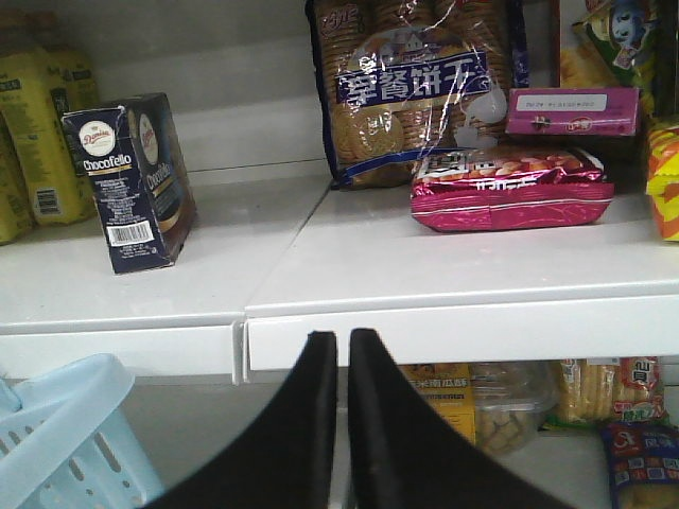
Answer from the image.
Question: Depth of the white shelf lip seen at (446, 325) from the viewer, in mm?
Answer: The white shelf lip seen at (446, 325) appears at a camera distance of 268 millimetres.

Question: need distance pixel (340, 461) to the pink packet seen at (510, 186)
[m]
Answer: The segment joining pixel (340, 461) and the pink packet seen at (510, 186) has a length of 0.407 metres.

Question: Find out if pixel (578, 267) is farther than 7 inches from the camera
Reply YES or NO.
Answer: YES

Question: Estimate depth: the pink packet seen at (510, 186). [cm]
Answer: The pink packet seen at (510, 186) has a depth from the camera of 33.6 centimetres.

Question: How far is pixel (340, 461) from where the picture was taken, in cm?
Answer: Relative to the camera, pixel (340, 461) sits at a depth of 60.2 centimetres.

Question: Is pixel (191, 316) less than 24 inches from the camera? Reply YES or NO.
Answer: YES

